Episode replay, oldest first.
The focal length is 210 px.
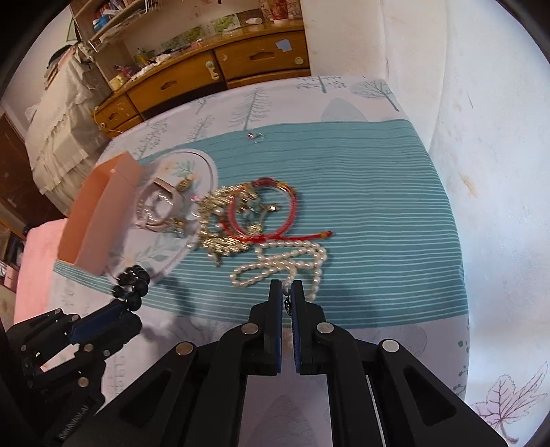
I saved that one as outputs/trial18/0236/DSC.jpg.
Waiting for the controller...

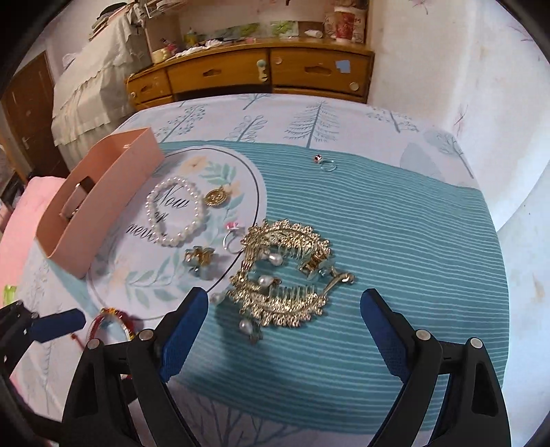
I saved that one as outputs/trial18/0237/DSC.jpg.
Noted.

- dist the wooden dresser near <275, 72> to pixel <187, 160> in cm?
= 63.4
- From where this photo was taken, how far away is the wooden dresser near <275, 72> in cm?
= 59.3
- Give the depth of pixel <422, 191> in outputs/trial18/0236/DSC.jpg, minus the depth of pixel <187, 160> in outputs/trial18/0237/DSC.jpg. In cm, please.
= -4.7
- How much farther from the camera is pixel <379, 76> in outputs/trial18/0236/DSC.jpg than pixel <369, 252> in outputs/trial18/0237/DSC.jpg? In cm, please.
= 10.7
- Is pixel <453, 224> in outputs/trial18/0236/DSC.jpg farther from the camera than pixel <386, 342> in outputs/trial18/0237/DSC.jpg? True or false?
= True.
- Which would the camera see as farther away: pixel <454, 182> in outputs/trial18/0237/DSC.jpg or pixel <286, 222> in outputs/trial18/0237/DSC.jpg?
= pixel <454, 182> in outputs/trial18/0237/DSC.jpg
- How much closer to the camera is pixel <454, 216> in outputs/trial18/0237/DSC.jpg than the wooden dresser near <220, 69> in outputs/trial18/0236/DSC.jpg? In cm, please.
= 42.6
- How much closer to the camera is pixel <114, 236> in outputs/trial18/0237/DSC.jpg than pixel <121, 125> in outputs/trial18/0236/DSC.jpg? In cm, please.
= 57.9
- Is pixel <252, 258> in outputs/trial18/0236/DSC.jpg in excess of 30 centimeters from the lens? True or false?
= False.
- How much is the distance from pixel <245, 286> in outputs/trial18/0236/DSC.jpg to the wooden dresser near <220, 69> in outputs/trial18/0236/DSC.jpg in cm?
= 81.7
